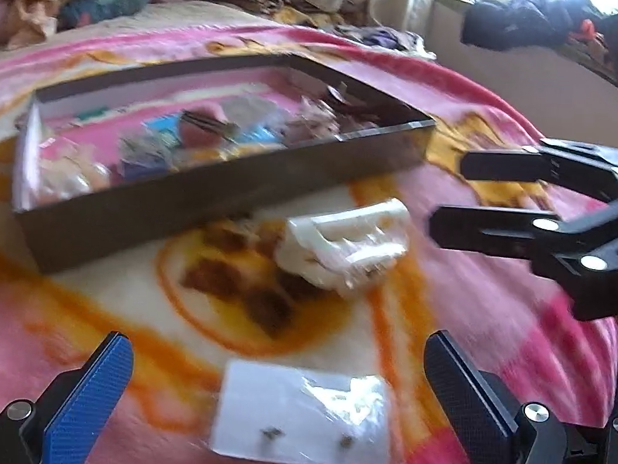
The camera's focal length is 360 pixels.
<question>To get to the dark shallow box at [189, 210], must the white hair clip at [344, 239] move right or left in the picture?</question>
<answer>left</answer>
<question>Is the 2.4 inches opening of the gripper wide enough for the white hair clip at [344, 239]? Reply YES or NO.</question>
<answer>YES</answer>
